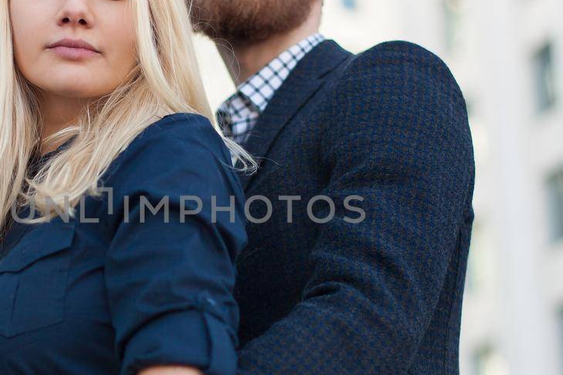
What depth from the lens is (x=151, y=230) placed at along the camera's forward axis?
2.36 m

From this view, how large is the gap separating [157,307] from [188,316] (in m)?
0.05

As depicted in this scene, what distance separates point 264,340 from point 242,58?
159cm

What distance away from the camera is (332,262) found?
8.68ft

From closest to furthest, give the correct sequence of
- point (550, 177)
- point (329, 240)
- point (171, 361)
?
point (171, 361) → point (329, 240) → point (550, 177)

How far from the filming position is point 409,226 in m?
2.73

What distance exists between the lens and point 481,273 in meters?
35.0

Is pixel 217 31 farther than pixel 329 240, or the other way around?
pixel 217 31

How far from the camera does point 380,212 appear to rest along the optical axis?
2.72 m

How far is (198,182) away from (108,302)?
0.87ft

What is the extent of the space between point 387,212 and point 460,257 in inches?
16.2

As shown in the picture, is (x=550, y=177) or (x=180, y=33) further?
(x=550, y=177)

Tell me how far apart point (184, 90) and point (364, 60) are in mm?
513

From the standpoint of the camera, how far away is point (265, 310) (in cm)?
299

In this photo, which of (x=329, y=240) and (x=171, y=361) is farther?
(x=329, y=240)

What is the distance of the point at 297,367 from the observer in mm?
2453

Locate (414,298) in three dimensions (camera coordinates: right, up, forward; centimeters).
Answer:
(25, -21, 266)

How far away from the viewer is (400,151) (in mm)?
2850

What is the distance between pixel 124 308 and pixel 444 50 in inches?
1403

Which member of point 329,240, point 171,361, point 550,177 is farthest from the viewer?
point 550,177

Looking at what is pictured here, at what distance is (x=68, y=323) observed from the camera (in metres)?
2.41

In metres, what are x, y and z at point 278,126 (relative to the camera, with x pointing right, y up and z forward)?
(-0.01, 0.14, 3.31)

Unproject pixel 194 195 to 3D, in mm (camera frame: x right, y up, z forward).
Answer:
(-150, -14, 2419)
